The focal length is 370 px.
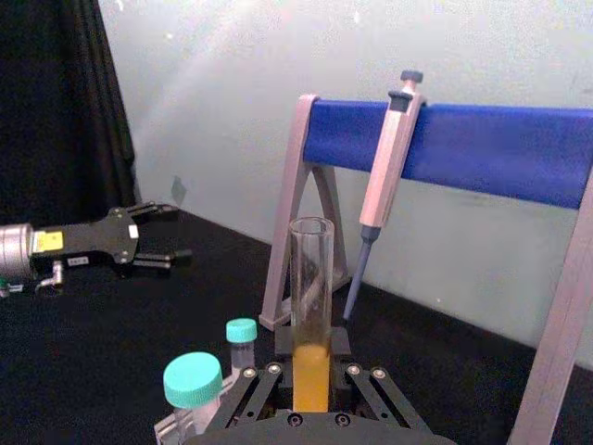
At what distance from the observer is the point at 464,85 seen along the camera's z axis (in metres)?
0.391

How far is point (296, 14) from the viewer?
50.7cm

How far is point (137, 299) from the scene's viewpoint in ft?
1.666

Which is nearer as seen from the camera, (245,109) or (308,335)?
(308,335)

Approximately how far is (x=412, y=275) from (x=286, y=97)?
1.069 ft

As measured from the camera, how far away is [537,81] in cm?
34.7

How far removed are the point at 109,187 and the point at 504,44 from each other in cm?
91.7

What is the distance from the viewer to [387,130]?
30.6 centimetres

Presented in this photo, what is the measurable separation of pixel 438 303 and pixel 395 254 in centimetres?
8.6

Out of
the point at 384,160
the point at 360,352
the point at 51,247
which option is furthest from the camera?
the point at 360,352

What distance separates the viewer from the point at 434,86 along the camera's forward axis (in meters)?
0.413

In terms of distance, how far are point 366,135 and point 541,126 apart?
14.5 cm

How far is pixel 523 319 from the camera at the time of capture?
41.9 cm

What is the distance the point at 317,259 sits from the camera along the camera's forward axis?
0.424 ft

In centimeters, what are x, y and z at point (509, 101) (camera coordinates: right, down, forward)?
(21.8, -12.3, 36.8)

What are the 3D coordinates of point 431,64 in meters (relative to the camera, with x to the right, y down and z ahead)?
(0.154, -0.178, 0.408)

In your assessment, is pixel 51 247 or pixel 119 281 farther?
pixel 119 281

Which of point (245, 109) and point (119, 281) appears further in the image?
point (245, 109)

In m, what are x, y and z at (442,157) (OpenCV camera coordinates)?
(0.125, -0.056, 0.308)

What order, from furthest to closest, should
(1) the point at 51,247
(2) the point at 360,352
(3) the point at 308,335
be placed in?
1. (2) the point at 360,352
2. (1) the point at 51,247
3. (3) the point at 308,335

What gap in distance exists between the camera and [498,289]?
0.429 metres

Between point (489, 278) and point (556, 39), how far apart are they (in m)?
0.255

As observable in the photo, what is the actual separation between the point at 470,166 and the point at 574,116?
7.3cm
